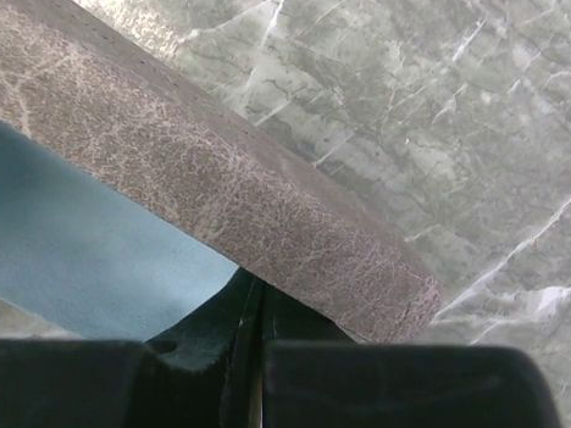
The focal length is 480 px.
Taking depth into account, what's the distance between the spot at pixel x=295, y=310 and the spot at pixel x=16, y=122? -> roughly 5.8 cm
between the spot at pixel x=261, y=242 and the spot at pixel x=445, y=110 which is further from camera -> the spot at pixel x=445, y=110
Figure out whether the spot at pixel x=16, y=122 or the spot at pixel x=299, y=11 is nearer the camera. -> the spot at pixel x=16, y=122
